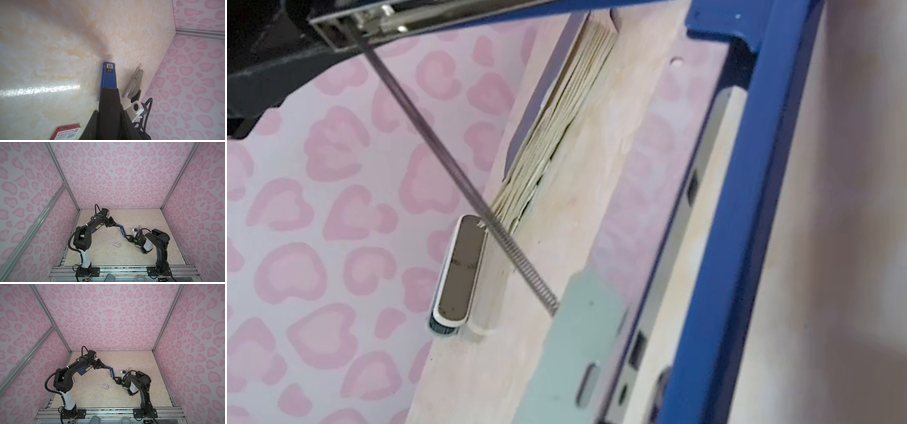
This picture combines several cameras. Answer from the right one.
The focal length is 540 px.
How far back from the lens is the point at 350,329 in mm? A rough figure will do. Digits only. 716
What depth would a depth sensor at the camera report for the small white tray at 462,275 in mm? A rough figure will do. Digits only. 516
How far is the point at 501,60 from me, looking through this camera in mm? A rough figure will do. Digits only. 755
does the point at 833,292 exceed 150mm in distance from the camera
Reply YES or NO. NO.
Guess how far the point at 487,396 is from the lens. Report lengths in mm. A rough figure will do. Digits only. 363
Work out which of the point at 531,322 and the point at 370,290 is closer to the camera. point at 531,322
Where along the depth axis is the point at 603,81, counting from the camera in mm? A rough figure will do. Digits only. 339
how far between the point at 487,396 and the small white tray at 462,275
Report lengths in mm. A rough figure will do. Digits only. 168
